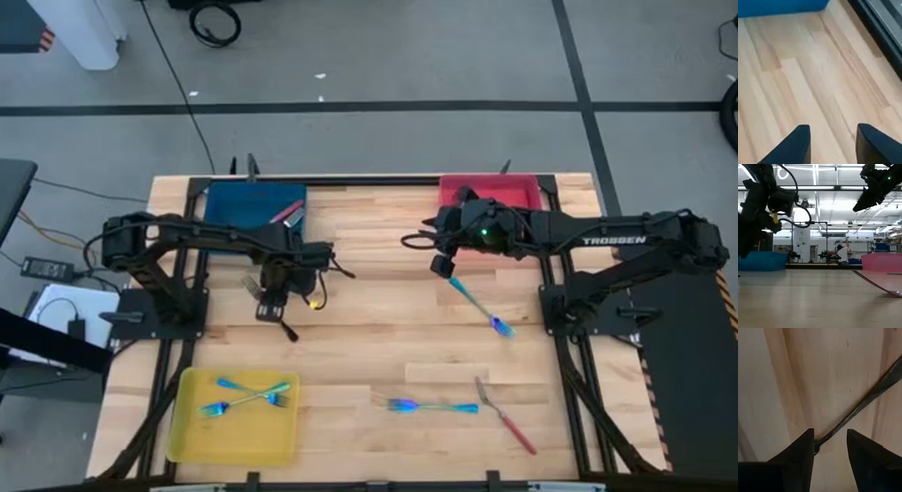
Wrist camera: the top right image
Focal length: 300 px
Prompt: What's the depth of the point at (816, 38) in this frame?
[1] 21.8 centimetres [2] 15.4 centimetres [3] 30.9 centimetres [4] 43.8 centimetres
Response: [4] 43.8 centimetres

Prompt: What's the depth of the point at (807, 118) in this frame?
[1] 35.6 centimetres [2] 17.4 centimetres
Response: [1] 35.6 centimetres

Prompt: What's the depth of the point at (769, 125) in this frame?
[1] 33.7 centimetres [2] 47.6 centimetres
Response: [1] 33.7 centimetres

Prompt: What's the depth of the point at (876, 117) in this frame?
[1] 38.1 centimetres [2] 72.4 centimetres [3] 20.1 centimetres
Response: [1] 38.1 centimetres

Prompt: What's the depth of the point at (785, 39) in this frame?
[1] 81.3 centimetres [2] 156.8 centimetres [3] 42.2 centimetres [4] 21.9 centimetres
Response: [3] 42.2 centimetres

